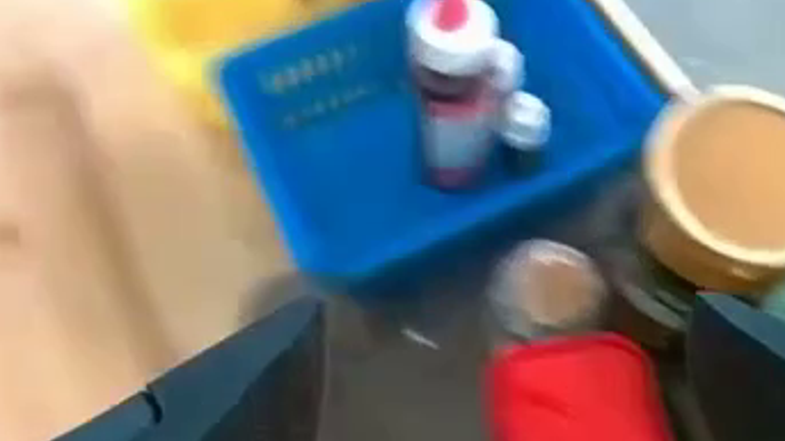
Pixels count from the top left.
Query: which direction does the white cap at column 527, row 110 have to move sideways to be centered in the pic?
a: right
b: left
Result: b: left
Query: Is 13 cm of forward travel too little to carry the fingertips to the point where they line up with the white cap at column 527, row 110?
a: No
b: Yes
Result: b: Yes
